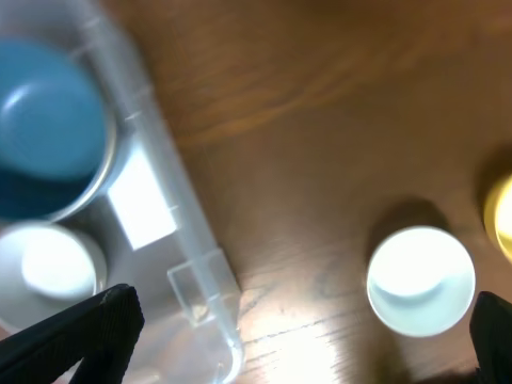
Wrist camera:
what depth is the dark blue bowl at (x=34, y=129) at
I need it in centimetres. Approx. 37.2 centimeters.
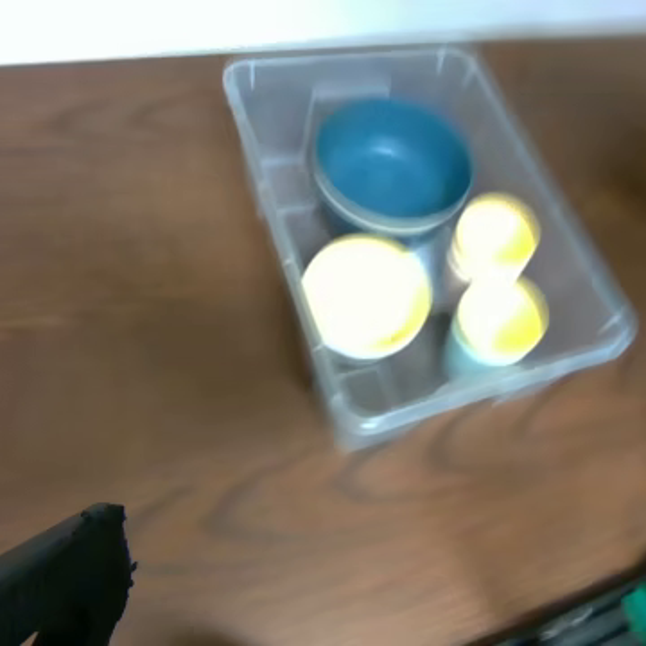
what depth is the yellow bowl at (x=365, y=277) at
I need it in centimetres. Approx. 57.7 centimeters.
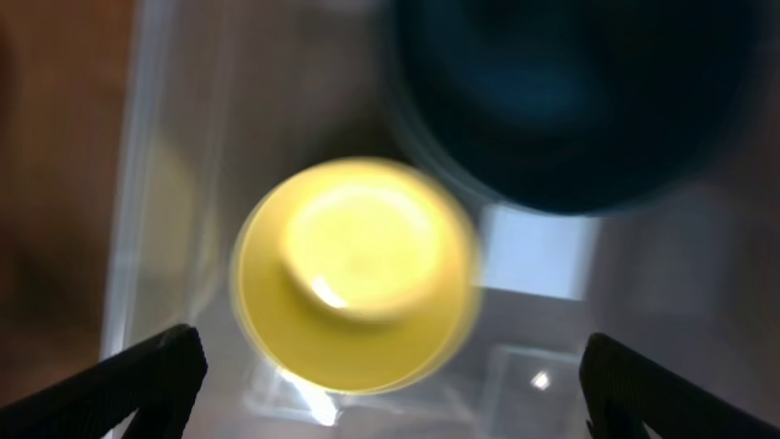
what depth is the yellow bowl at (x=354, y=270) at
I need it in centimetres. Approx. 24.3 centimeters.
